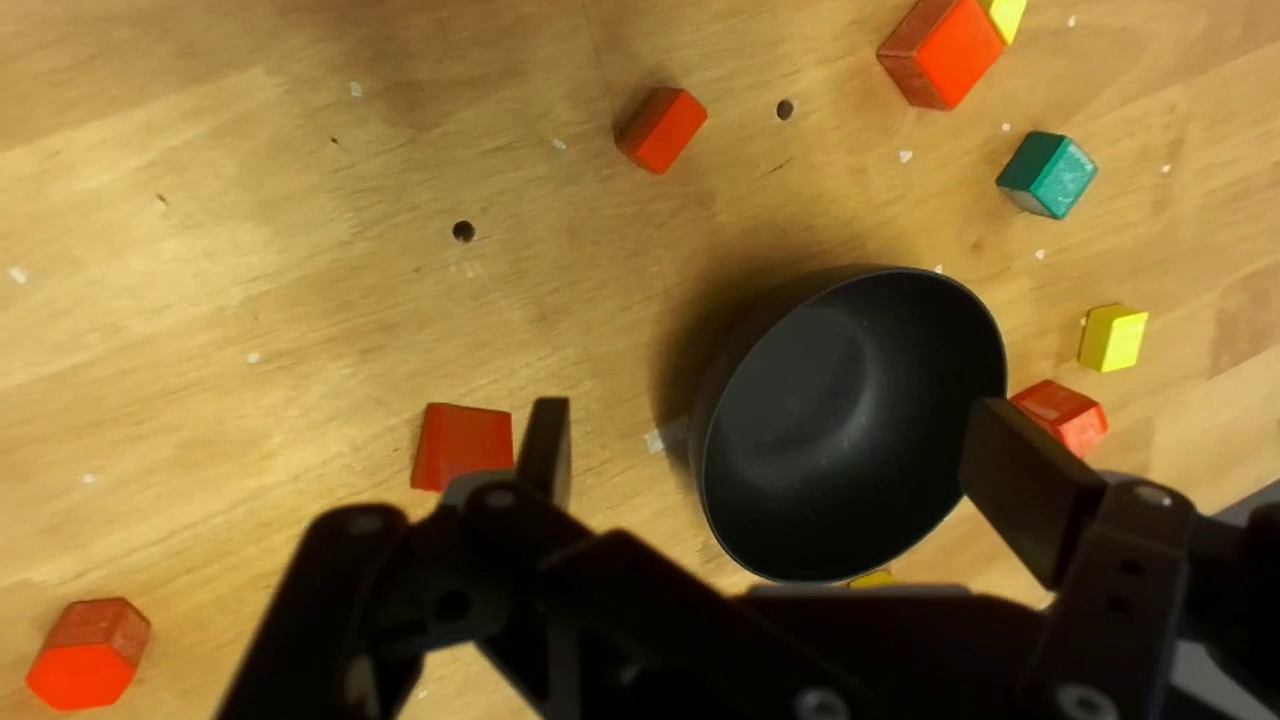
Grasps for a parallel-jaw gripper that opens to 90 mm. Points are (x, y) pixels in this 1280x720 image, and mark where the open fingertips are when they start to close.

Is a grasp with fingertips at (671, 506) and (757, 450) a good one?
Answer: Yes

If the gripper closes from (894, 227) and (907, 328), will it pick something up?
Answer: No

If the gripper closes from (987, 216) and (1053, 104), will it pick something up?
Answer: Yes

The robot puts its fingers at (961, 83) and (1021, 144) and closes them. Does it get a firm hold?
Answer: No

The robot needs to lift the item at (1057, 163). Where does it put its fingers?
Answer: [[1001, 224], [1067, 120]]

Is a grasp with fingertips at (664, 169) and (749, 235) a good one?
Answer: No

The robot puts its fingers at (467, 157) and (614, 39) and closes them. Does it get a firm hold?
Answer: No

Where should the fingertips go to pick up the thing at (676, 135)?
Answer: [[629, 188], [676, 62]]

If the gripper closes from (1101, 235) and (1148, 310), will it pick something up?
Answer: No

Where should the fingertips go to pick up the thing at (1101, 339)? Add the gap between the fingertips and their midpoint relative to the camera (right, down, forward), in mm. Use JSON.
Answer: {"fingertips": [[1086, 386], [1120, 278]], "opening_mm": 75, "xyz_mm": [296, -19, 473]}

